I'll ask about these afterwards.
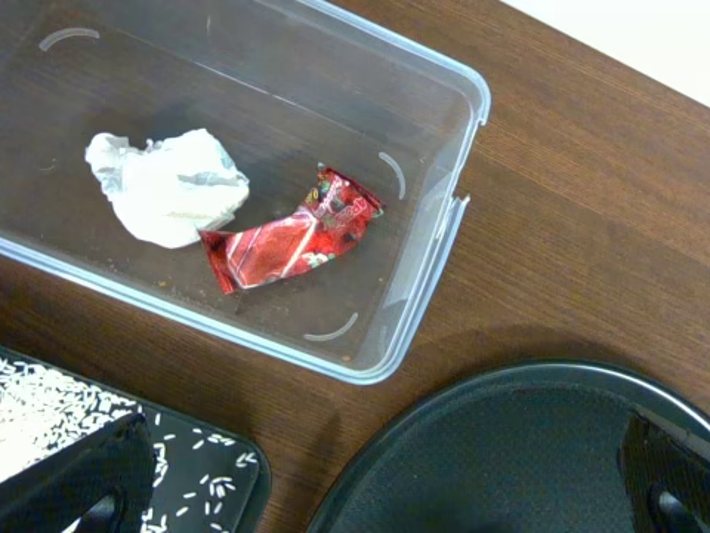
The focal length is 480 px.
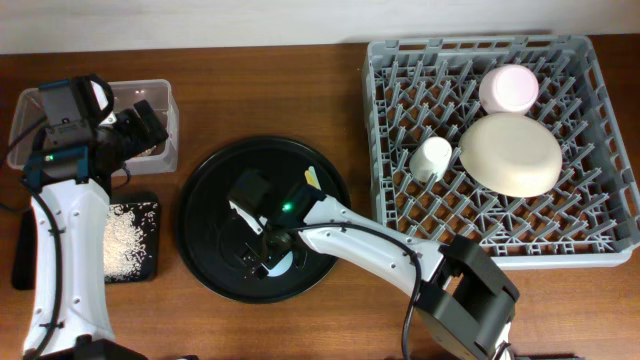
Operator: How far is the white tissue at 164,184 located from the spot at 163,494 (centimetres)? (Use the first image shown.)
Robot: 18.4 cm
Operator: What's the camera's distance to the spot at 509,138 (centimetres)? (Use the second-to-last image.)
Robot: 37.9 cm
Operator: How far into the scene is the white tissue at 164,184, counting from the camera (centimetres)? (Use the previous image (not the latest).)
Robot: 30.0 cm
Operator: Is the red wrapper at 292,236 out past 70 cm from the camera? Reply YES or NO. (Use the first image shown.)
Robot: NO
